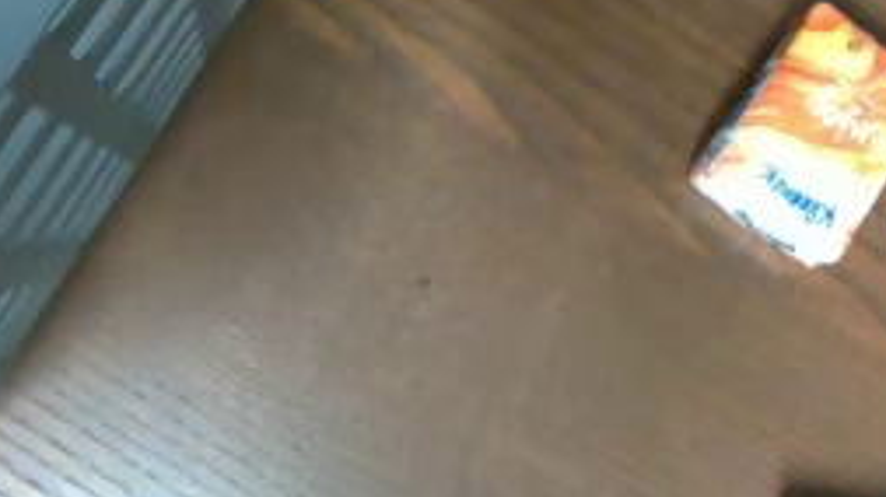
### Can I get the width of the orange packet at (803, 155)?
approximately 0.053 m

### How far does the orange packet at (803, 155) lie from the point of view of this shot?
approximately 0.369 m

